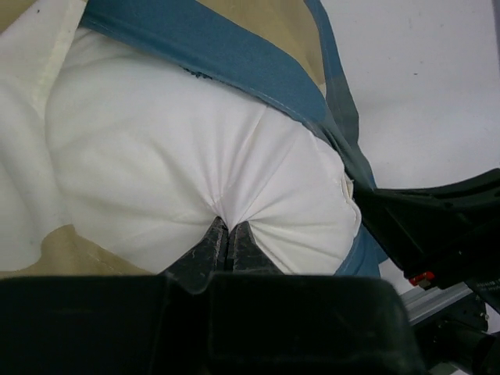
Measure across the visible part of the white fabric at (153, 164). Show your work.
Physical size ≈ 19.3 cm
Endpoints: (46, 121), (351, 244)
Size in the image = sqrt((351 - 46)^2 + (244 - 121)^2) = 329 px
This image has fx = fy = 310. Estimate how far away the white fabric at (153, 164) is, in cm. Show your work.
Depth = focal length * physical size / size in the image = 310 * 19.3 / 329 = 18.2 cm
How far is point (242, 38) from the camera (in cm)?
19.1
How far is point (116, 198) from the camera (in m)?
0.170
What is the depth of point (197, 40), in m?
0.178
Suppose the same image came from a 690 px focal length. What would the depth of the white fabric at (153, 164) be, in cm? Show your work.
Depth = focal length * physical size / size in the image = 690 * 19.3 / 329 = 40.5 cm
